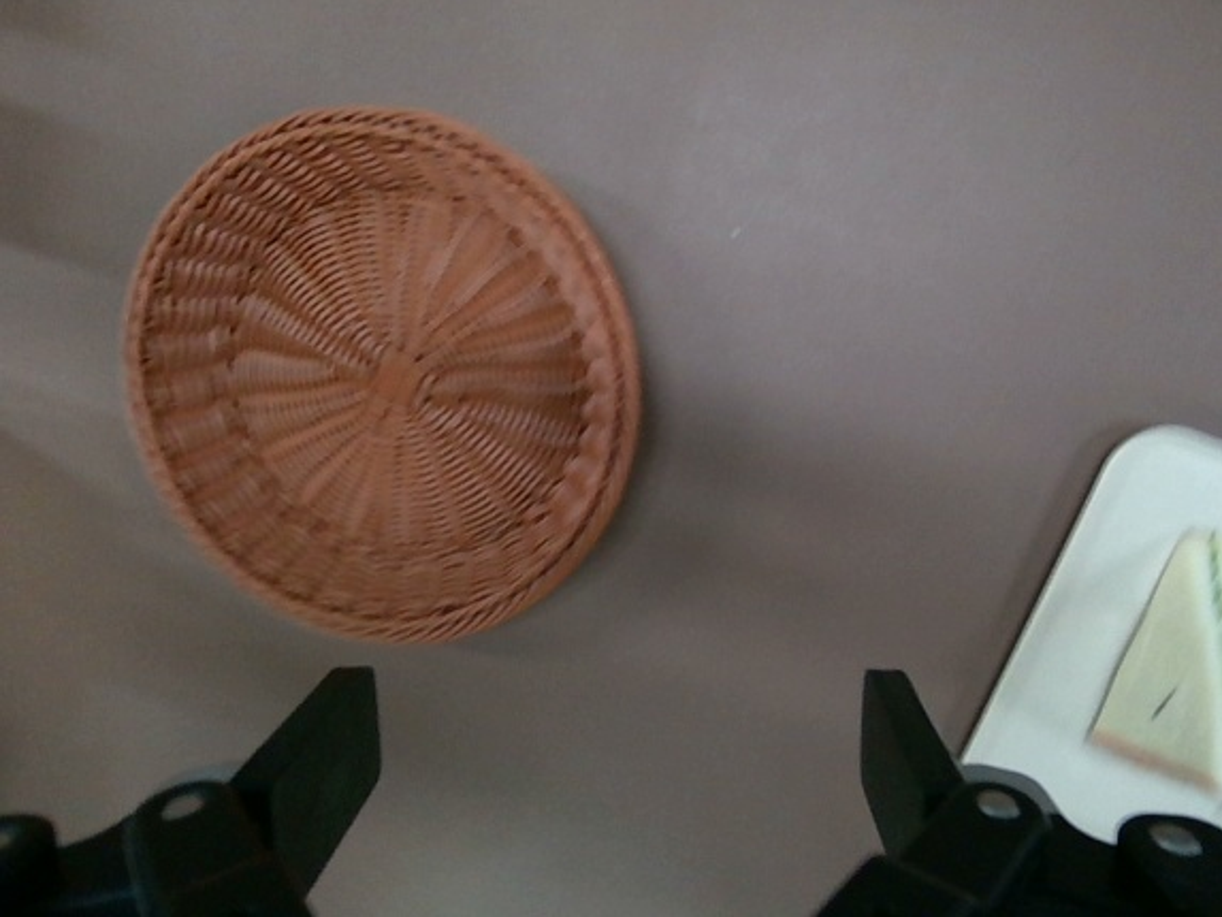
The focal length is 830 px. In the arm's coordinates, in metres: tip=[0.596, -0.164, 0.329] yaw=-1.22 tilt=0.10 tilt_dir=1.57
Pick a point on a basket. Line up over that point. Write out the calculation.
Basket: at (380, 374)
Going straight down, the gripper lands at: (719, 432)
Offset right in the image ~ -0.199 m
Offset up in the image ~ 0.036 m
Image right, in the arm's axes = (cos(yaw), sin(yaw)) = (cos(-1.22), sin(-1.22)) = (0.344, -0.939)
Image up, in the arm's axes = (-sin(yaw), cos(yaw)) = (0.939, 0.344)
Move = offset right * image right + offset up * image up = -0.199 * (0.344, -0.939) + 0.036 * (0.939, 0.344) = (-0.035, 0.199) m
Target = tip + move = (0.596, -0.164) + (-0.035, 0.199) = (0.561, 0.035) m
Length of the move = sqrt((-0.035)**2 + 0.199**2) = 0.202 m
Lined up before the move (within 0.02 m)? 0.202 >= 0.02, so no
